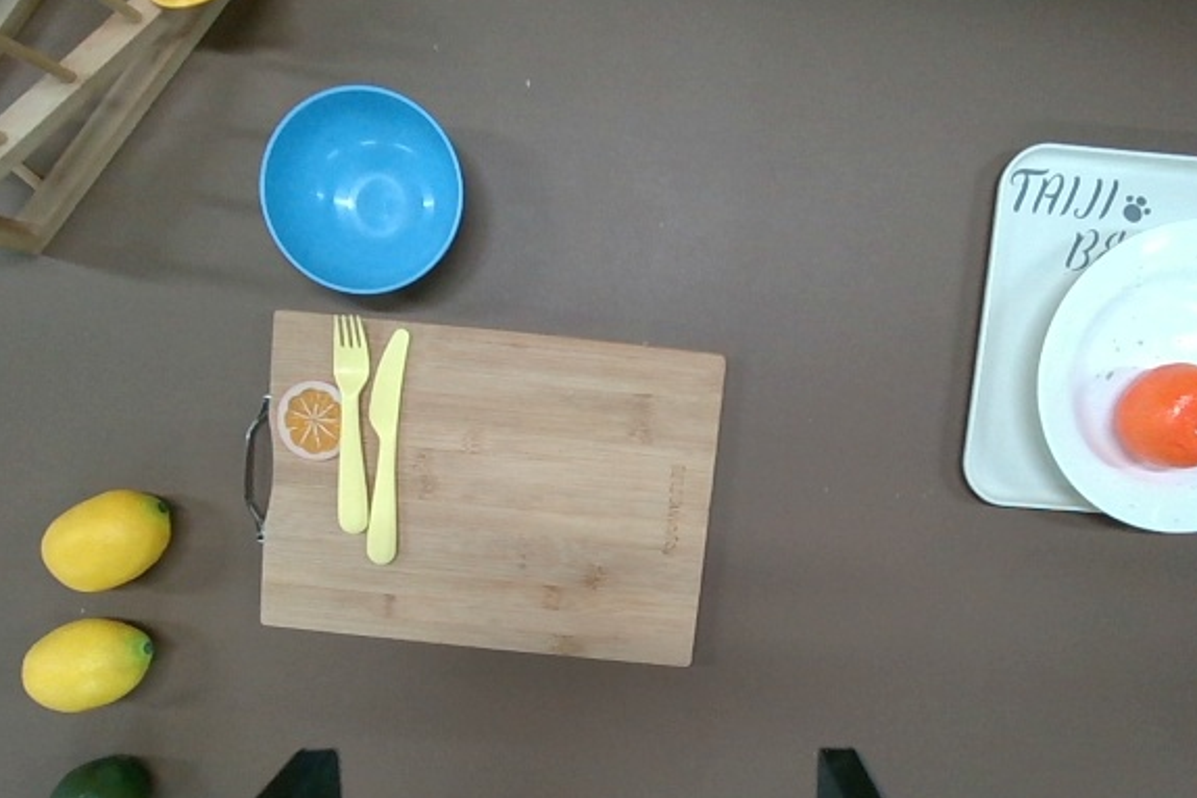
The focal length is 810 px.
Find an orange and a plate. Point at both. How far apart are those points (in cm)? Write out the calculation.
Orange: pixel (1181, 415), depth ~ 54.4 cm
Plate: pixel (1160, 492), depth ~ 61.4 cm
Gap across the image ~ 6.4 cm
Depth gap = 61.4 - 54.4 = 7.0 cm
Straight-line distance = sqrt(gap across the image**2 + depth gap**2) = sqrt(6.4**2 + 7.0**2) = 9.5 cm
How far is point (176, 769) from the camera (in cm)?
63.7
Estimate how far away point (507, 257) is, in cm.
59.3
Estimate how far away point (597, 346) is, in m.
0.588
